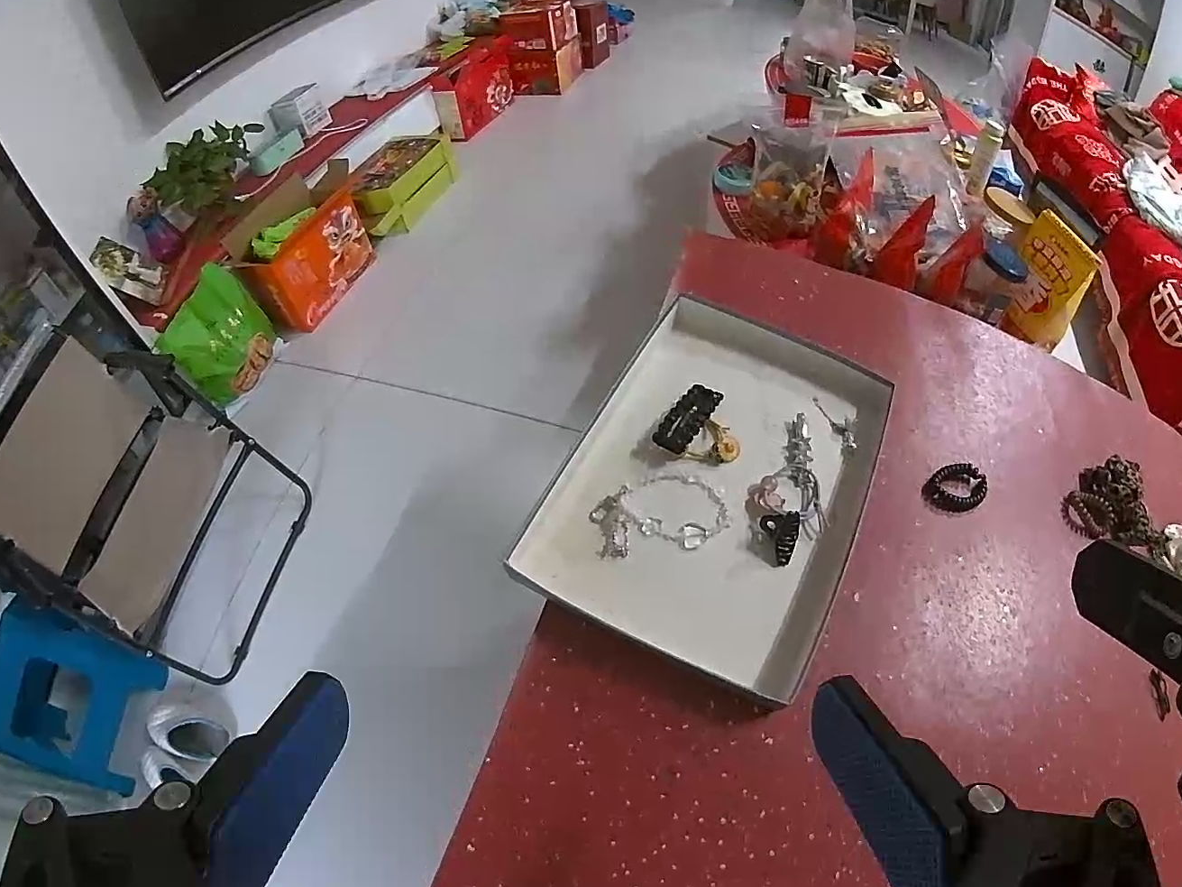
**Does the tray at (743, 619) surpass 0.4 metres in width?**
no

